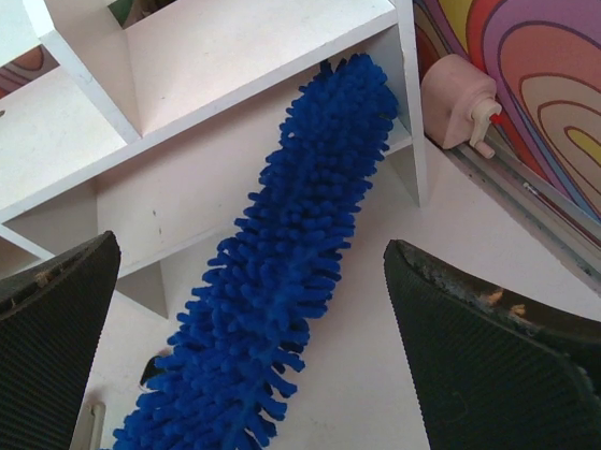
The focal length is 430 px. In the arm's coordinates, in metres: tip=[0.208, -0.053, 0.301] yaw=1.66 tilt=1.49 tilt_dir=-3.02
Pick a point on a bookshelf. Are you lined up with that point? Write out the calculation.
Bookshelf: pixel (143, 139)
Spot straight below the gripper: (377, 394)
Error right in the picture ≈ -0.100 m
Error up in the picture ≈ 0.123 m
Picture right, in the arm's axes = (cos(yaw), sin(yaw)) = (cos(1.66), sin(1.66)) = (-0.089, 0.996)
Picture up, in the arm's axes = (-sin(yaw), cos(yaw)) = (-0.996, -0.089)
Move = error right × picture right + error up × picture up = -0.100 × (-0.089, 0.996) + 0.123 × (-0.996, -0.089) = (-0.114, -0.111) m
Target = tip + move = (0.208, -0.053) + (-0.114, -0.111) = (0.094, -0.164) m
Distance to move = √((-0.114)² + (-0.111)²) = 0.159 m
Lined up (within 0.02 m)? 0.159 ≥ 0.02, so no
